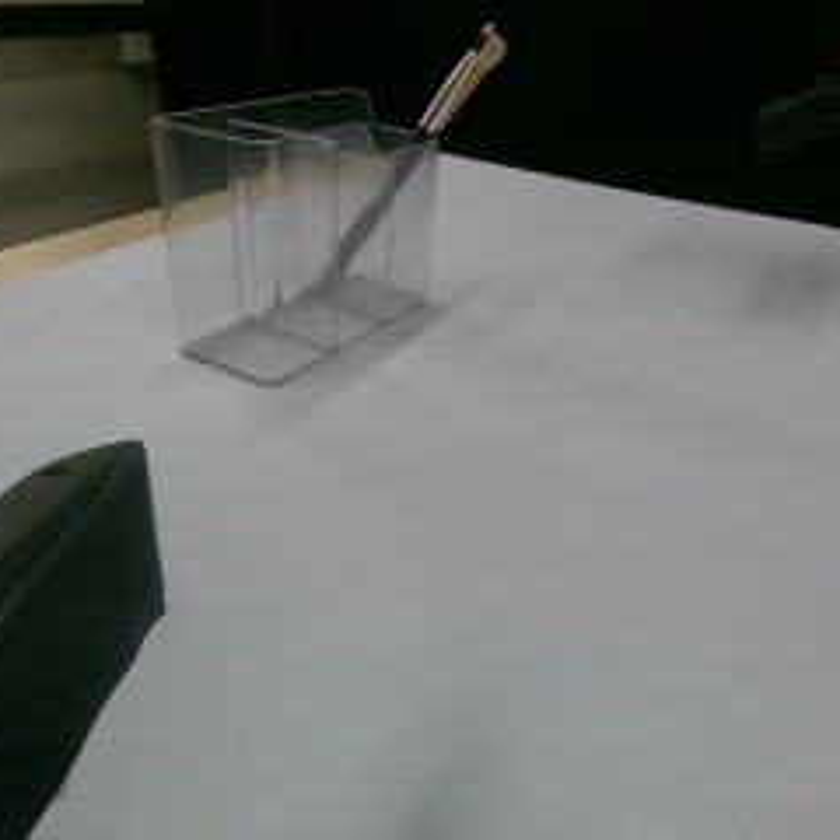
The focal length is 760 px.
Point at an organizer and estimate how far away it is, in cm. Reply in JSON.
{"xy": [295, 183], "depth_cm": 29.1}
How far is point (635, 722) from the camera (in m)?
0.190
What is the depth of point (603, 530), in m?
0.254
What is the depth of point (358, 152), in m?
0.316
